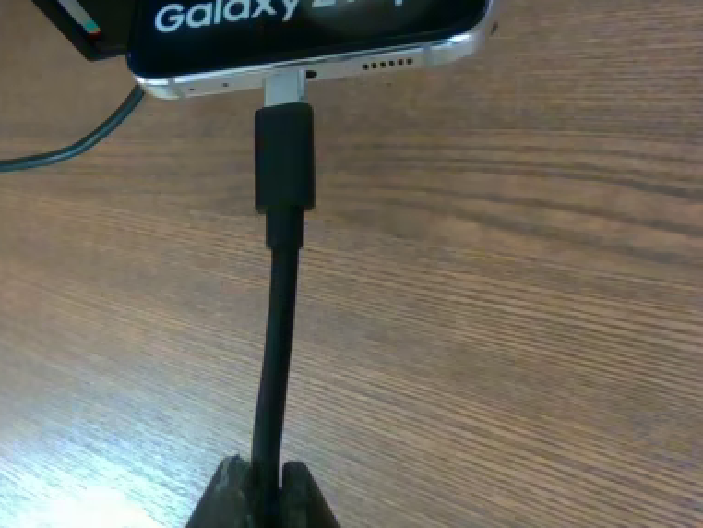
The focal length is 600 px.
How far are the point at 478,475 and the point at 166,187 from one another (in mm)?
202

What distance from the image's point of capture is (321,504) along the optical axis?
0.076 metres

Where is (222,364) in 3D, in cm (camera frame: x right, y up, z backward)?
(-6.0, -4.6, -26.9)

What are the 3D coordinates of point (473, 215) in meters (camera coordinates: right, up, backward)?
(0.044, 0.018, -0.230)

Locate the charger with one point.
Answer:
(274, 336)

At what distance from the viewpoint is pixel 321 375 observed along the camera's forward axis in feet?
0.808

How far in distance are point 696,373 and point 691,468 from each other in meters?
0.028

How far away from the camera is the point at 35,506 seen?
0.310m

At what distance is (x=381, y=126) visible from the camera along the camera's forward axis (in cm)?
25.4

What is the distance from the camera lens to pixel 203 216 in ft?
0.951

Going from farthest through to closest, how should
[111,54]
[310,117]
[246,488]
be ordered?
[111,54] > [310,117] > [246,488]

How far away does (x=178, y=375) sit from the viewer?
28.0cm

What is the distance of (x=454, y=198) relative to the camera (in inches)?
9.24

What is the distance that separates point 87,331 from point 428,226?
19.7cm

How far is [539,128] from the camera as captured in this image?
226 millimetres

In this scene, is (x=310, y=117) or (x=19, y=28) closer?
(x=310, y=117)

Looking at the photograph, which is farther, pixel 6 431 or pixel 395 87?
pixel 6 431
